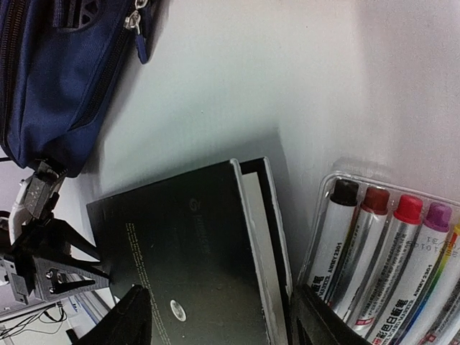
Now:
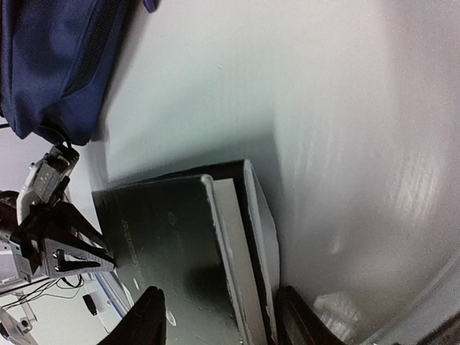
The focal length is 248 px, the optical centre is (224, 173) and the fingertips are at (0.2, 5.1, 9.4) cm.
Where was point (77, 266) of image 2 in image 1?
[71, 286]
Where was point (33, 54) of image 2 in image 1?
[45, 94]
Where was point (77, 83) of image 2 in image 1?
[83, 120]
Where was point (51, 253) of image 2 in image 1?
[44, 274]
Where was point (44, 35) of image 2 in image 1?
[56, 78]
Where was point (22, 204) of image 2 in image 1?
[14, 222]
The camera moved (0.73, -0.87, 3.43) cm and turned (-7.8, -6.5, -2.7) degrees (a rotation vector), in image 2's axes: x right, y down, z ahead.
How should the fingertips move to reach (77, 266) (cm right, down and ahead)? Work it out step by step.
In image 1: (71, 286)
Lens distortion: too large to triangulate
Depth ~ 22.5 cm
Right of the camera ~ -16.1 cm
Down from the camera ~ 10.2 cm
From the fingertips = (right, down, depth) - fingertips = (-16.1, 10.2, 22.5) - (0.2, 5.1, 9.4) = (-16.3, 5.1, 13.1) cm
Is that point where the fingertips would close? no
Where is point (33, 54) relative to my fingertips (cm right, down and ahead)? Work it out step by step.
In image 1: (45, 94)
Lens distortion: too large to triangulate
Depth ~ 10.3 cm
Right of the camera ~ -11.2 cm
Down from the camera ~ -6.9 cm
From the fingertips = (right, down, depth) - fingertips = (-11.2, -6.9, 10.3) - (0.2, 5.1, 9.4) = (-11.4, -12.0, 0.9) cm
Is that point where the fingertips would close? no
